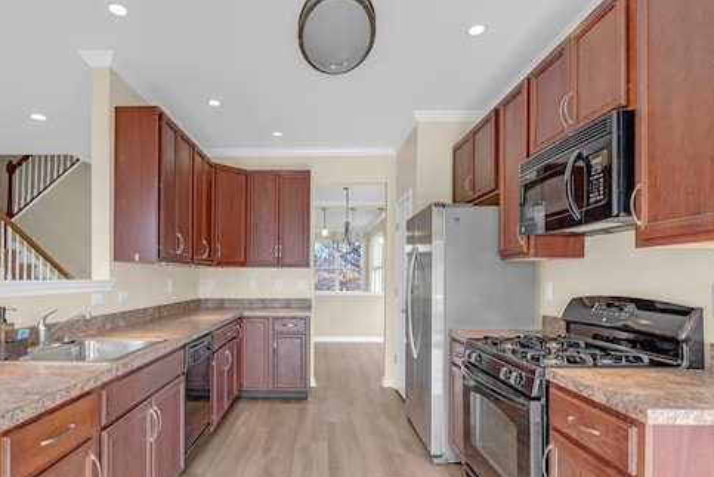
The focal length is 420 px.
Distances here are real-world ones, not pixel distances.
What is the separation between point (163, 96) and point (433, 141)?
2295 millimetres

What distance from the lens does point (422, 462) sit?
2770 millimetres

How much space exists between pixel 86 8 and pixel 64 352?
1.80 meters

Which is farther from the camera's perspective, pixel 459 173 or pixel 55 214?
pixel 55 214

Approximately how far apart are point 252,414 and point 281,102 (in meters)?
2.67

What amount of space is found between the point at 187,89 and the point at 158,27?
0.84 metres

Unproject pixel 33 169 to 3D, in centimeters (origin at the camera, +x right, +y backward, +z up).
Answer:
(-466, -577, 100)

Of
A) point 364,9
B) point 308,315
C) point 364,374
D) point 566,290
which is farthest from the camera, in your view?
point 364,374

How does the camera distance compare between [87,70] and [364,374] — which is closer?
[87,70]

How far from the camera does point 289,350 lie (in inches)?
157

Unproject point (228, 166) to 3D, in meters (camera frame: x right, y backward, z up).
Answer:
(-1.36, -4.39, 0.75)

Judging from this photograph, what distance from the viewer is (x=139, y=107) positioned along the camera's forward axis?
2.72 metres

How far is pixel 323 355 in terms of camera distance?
616 centimetres

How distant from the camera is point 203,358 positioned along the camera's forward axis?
271 centimetres

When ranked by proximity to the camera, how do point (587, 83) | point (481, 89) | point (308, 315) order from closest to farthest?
1. point (587, 83)
2. point (481, 89)
3. point (308, 315)

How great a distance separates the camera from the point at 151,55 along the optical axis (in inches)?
106

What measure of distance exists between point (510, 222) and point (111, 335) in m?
2.45

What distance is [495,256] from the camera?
2.85 m

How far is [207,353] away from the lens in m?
2.81

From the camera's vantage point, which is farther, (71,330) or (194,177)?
(194,177)

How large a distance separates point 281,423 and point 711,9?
3404 mm

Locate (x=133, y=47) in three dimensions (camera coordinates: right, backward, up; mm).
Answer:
(-1394, -2604, 1179)

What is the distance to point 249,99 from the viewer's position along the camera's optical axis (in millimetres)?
3429
